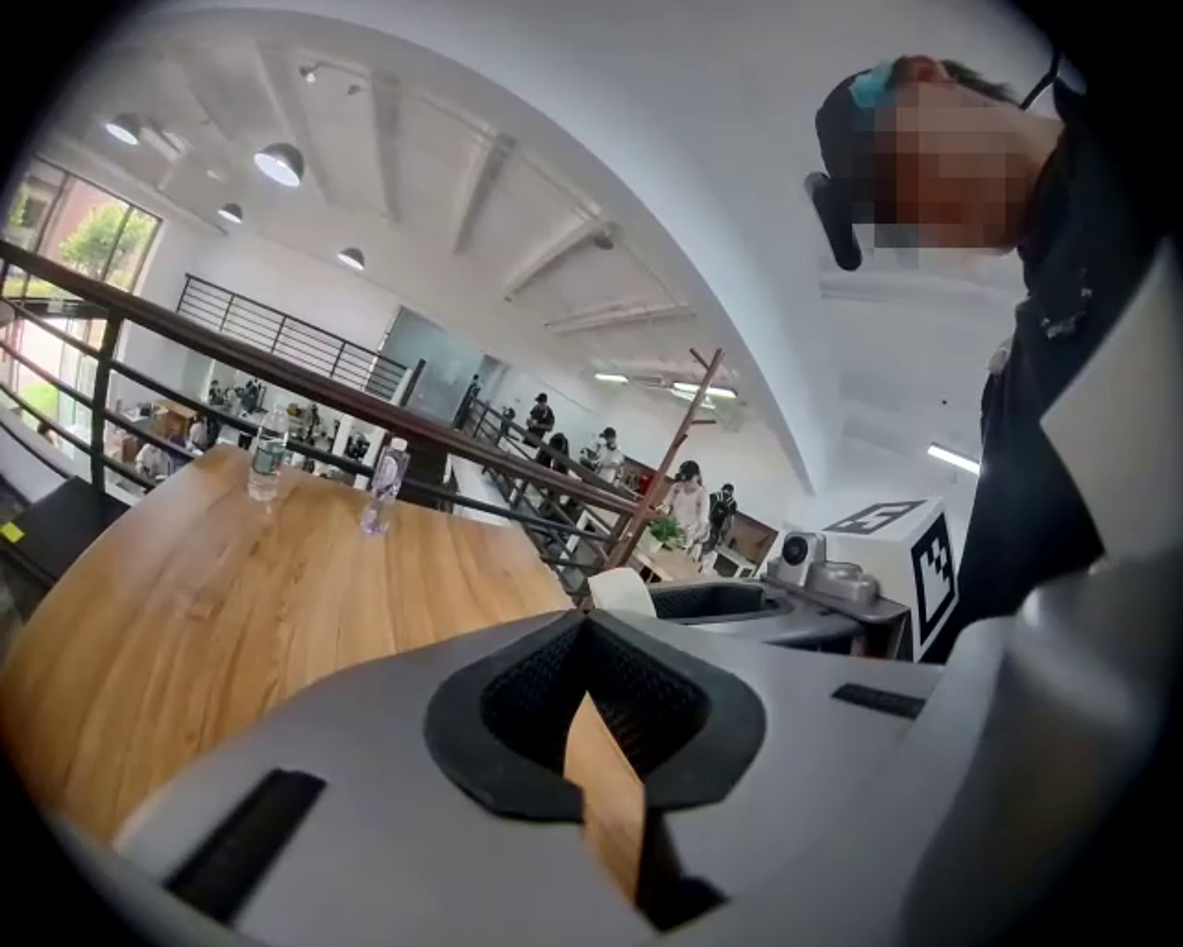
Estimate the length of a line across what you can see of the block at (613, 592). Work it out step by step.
Physical span ≈ 2.6 cm
Endpoints: (590, 592), (649, 592)
Apparent span = 649 - 590 = 59 px
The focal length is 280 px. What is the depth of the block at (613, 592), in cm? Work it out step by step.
Distance from the camera = focal length * physical span / apparent span = 280 * 2.6 / 59 = 12.3 cm
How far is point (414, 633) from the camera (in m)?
0.374
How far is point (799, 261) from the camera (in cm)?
144.7
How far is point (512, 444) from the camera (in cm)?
362.1
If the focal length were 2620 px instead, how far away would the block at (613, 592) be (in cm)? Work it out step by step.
Distance from the camera = focal length * physical span / apparent span = 2620 * 2.6 / 59 = 115.5 cm
